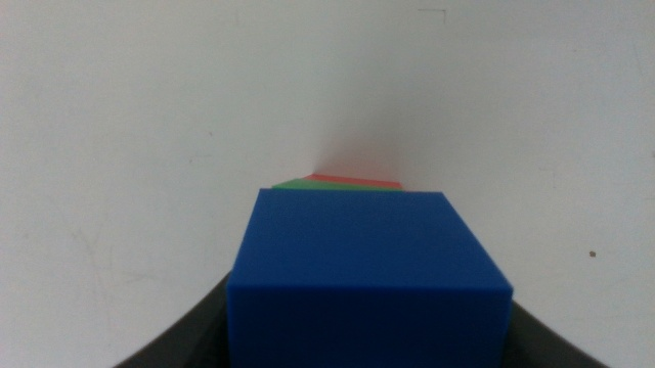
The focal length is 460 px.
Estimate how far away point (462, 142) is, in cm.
25.4
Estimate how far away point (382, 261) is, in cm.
10.3
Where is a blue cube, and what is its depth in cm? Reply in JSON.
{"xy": [365, 278], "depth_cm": 9.5}
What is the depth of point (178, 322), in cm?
9.0
